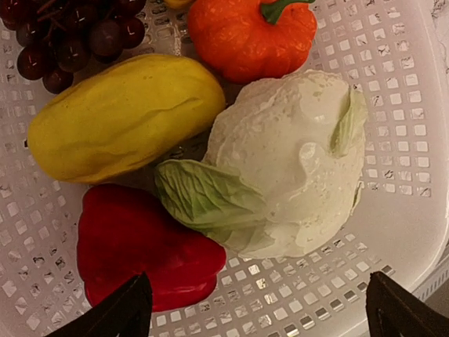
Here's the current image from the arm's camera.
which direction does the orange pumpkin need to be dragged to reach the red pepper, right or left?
left
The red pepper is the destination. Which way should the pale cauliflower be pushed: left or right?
left
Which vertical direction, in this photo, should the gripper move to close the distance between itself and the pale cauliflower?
up
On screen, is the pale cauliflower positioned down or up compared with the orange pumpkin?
down
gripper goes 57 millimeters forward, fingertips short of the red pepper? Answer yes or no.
no
